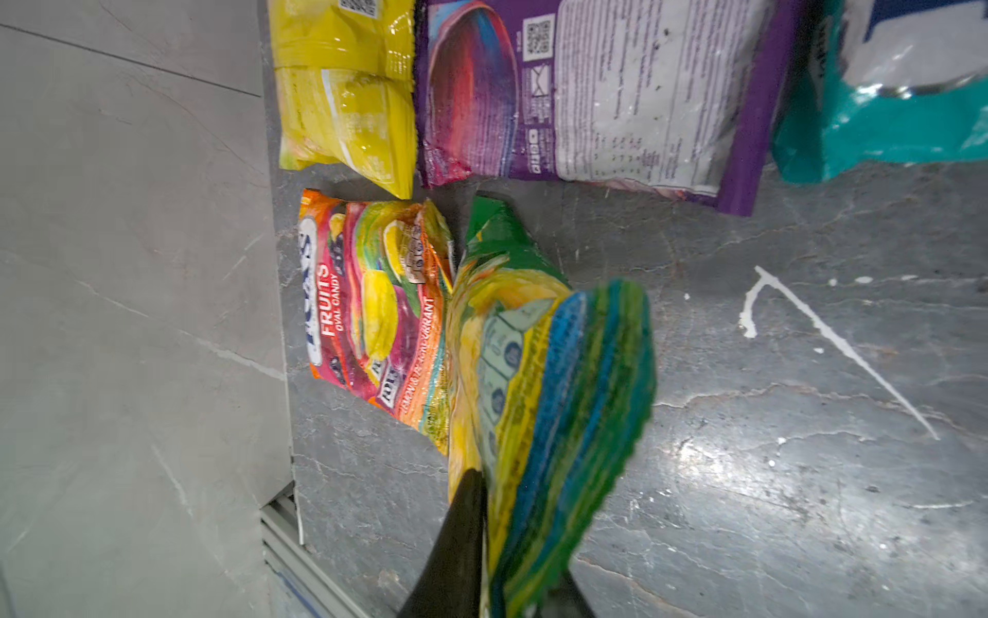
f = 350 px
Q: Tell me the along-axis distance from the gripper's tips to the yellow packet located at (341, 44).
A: 124 mm from the fingertips.
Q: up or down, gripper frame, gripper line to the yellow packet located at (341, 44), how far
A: Approximately 111 mm up.
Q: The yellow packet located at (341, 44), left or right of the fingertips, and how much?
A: Estimate: 66 mm to the left.
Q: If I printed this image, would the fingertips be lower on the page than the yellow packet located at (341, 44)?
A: Yes.
